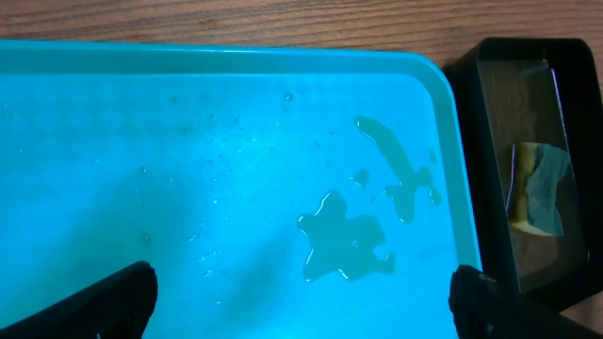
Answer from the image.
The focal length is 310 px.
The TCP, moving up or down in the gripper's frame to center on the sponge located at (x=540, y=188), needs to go 8.8 cm down.
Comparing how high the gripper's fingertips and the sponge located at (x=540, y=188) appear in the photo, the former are lower.
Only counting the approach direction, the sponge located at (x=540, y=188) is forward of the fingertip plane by 21.3 cm.
